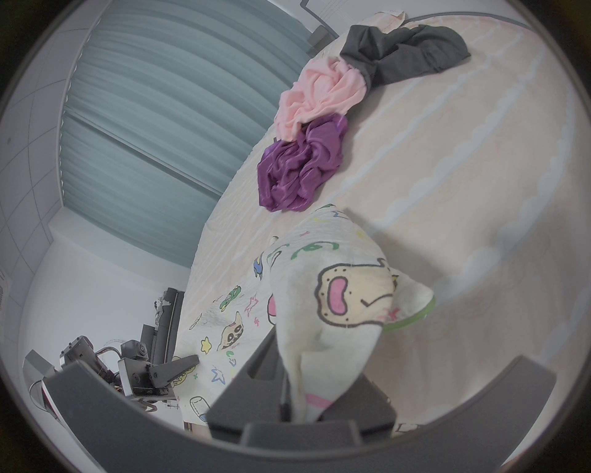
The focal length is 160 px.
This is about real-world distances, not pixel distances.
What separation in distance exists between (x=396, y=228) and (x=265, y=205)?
208 mm

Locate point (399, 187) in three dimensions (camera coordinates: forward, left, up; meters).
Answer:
(0.131, -0.099, 0.047)

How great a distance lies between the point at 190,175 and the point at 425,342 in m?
1.866

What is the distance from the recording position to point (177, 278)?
2.128m

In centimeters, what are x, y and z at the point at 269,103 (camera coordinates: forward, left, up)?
(107.7, 21.1, 110.0)

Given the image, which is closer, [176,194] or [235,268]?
[235,268]

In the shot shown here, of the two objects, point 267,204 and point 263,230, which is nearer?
point 267,204

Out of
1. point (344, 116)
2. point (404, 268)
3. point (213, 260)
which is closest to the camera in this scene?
point (404, 268)

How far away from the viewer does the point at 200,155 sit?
1270 millimetres

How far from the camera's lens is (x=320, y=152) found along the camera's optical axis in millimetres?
180

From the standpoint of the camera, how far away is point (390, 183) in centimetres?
14.1

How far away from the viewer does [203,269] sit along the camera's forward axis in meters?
0.670

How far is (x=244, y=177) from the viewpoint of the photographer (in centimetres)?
76.8

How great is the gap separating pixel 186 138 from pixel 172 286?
2.070m

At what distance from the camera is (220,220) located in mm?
808

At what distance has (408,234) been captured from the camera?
0.111 meters

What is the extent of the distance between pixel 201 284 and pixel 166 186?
1.459 meters

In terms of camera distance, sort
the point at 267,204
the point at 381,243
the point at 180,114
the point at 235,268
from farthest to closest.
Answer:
the point at 180,114 > the point at 235,268 > the point at 267,204 > the point at 381,243

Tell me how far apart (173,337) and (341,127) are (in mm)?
2679

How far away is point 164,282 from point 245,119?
242.6 cm

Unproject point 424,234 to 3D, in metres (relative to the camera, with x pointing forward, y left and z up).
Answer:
(0.101, -0.098, 0.002)

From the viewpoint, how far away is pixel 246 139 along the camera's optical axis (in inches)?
49.41

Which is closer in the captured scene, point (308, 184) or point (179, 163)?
point (308, 184)
